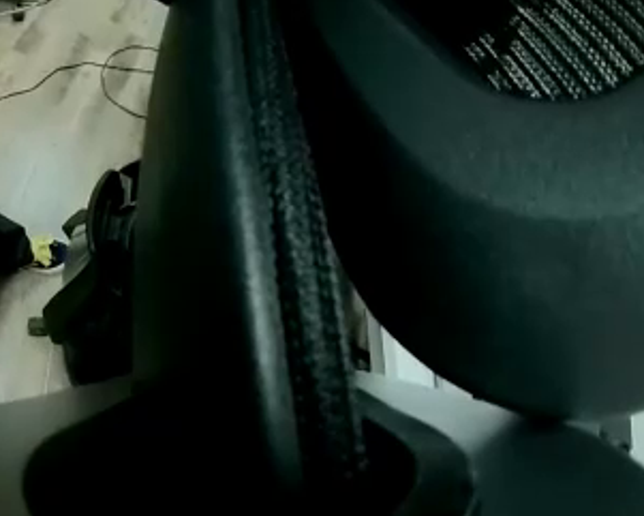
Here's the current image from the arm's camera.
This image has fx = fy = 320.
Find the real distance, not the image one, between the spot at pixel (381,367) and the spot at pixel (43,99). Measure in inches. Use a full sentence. The distance from the spot at pixel (381,367) to the spot at pixel (43,99) is 51.5 inches.
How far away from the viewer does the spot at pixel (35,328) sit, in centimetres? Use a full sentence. In camera coordinates, the spot at pixel (35,328) has a depth of 66.7 centimetres.
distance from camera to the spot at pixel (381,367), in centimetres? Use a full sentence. The spot at pixel (381,367) appears at a camera distance of 53.2 centimetres.
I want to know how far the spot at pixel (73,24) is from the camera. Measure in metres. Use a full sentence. The camera is separated from the spot at pixel (73,24) by 0.894 metres.
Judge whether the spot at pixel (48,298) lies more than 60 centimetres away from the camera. yes
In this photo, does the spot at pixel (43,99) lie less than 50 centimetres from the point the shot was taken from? no
